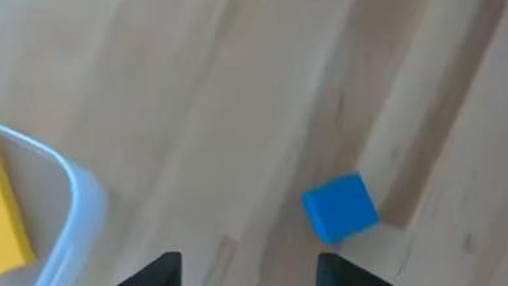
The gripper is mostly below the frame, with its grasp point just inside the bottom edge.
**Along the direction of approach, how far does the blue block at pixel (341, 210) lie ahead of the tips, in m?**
0.128 m

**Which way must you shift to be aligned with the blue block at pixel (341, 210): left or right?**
right

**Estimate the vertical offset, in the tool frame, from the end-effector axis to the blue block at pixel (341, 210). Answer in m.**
down: 0.032 m

